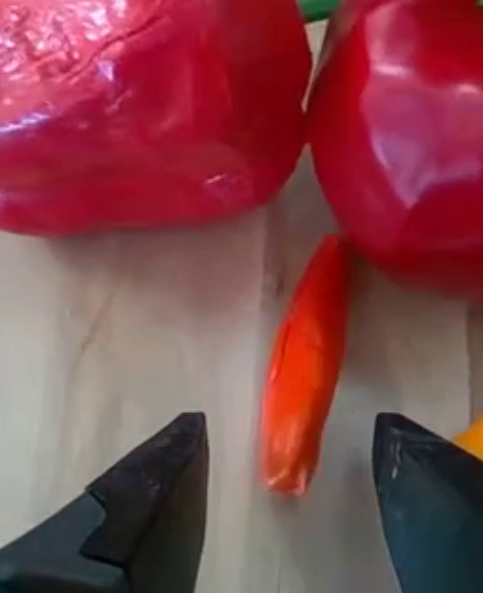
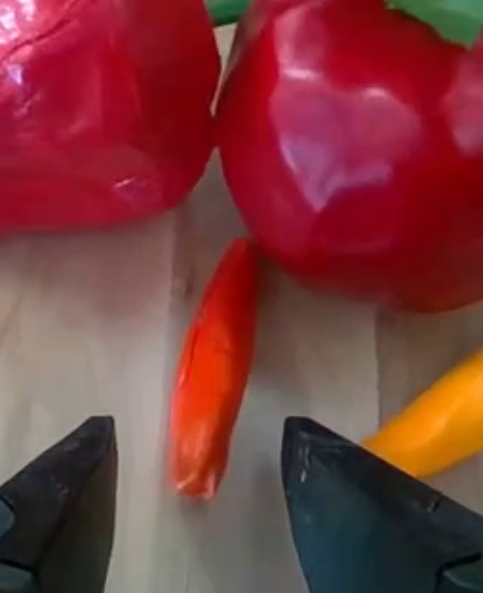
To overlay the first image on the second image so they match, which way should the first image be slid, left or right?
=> Left
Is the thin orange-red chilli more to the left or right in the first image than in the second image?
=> Right
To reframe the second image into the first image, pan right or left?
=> Left
